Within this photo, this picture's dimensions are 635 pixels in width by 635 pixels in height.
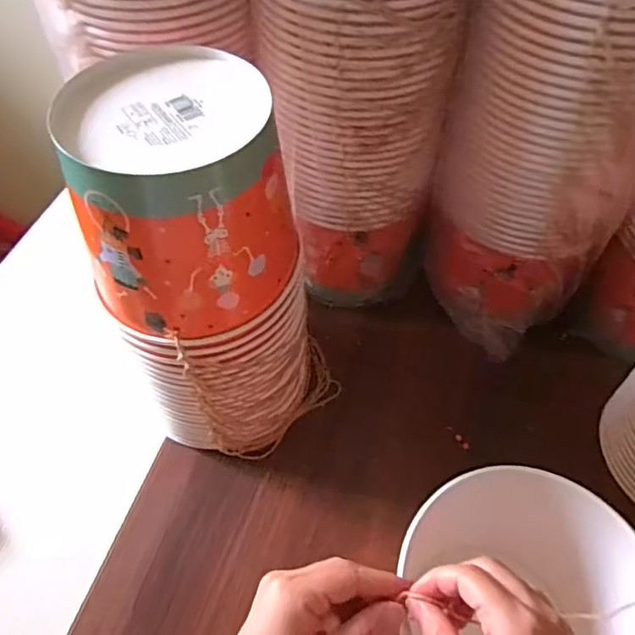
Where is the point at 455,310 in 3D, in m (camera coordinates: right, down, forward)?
(0.145, -0.008, 0.612)

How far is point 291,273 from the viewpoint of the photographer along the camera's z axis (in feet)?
1.479

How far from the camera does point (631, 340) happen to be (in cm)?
58.5

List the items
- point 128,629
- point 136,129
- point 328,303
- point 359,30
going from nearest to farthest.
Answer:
point 136,129 < point 359,30 < point 128,629 < point 328,303

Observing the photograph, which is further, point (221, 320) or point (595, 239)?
point (595, 239)

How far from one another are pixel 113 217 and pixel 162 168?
0.133 ft

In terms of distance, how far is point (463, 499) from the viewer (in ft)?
1.288

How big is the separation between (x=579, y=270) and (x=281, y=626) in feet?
1.316

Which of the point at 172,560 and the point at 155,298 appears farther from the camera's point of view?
the point at 172,560

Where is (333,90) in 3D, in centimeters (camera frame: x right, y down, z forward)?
(1.2, -17.0, 43.4)

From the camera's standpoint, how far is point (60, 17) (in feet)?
1.439

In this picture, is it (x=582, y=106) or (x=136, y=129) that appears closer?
(x=136, y=129)

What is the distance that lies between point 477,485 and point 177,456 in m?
0.283

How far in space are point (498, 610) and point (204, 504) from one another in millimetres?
302

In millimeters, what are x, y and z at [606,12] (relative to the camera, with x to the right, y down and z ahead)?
(175, -185, 350)

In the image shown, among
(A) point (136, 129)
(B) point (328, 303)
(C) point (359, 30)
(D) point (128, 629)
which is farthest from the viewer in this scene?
(B) point (328, 303)

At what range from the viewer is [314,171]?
1.613 ft

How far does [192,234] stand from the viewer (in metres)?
0.348

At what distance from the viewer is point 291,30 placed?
0.411 meters

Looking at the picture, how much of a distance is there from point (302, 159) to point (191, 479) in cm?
30.3

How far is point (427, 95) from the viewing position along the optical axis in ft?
1.489

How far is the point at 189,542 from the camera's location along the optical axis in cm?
50.0

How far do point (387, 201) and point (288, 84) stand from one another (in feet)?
0.447
